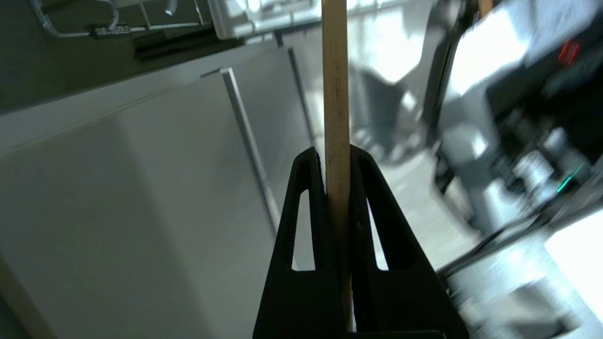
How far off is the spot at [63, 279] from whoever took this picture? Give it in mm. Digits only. 218
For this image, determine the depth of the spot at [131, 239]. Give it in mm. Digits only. 273
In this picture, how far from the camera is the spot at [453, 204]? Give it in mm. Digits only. 717
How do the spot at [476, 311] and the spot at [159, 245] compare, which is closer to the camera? spot at [159, 245]
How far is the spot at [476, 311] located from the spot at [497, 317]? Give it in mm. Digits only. 20
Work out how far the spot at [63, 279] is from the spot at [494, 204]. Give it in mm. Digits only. 688
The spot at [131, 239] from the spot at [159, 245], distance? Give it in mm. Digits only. 30
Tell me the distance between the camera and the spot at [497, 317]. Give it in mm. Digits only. 362
